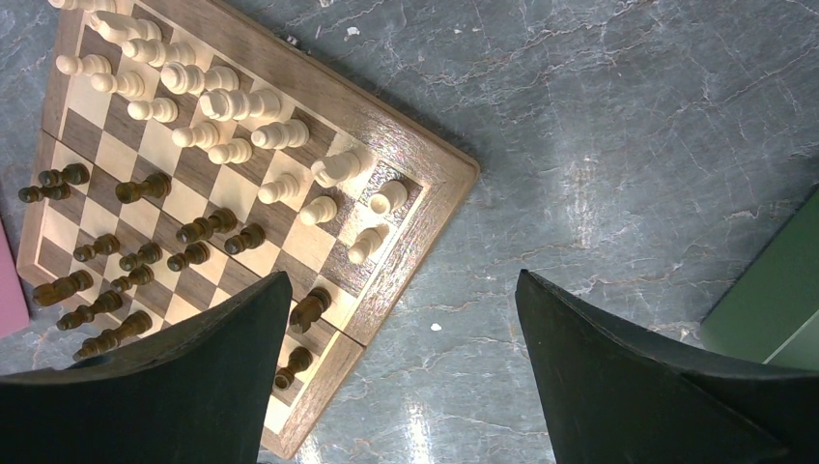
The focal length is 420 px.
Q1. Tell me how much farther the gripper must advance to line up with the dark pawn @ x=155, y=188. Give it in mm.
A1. 122 millimetres.

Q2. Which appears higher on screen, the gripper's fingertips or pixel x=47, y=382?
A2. The gripper's fingertips.

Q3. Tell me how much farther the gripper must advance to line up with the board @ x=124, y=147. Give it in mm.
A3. 150 millimetres.

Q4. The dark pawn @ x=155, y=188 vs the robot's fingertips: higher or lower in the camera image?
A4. Higher.

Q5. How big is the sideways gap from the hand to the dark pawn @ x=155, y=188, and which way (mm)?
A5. Left 169 millimetres.

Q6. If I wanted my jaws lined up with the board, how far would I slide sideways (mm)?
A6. Left 196 millimetres.

